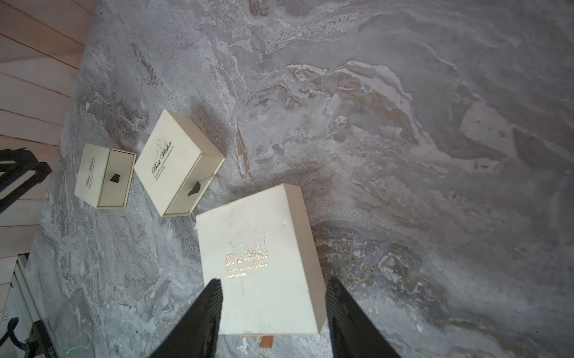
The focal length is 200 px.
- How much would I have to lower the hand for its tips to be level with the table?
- 7.7 cm.
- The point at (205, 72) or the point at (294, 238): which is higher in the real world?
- The point at (294, 238).
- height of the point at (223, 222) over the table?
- 3.5 cm.
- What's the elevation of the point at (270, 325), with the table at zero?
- 3.6 cm.
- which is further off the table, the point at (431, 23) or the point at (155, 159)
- The point at (155, 159).
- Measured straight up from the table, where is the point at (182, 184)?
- 3.4 cm.
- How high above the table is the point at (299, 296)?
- 3.6 cm.
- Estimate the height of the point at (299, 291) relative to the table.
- 3.6 cm.
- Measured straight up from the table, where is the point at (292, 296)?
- 3.6 cm.
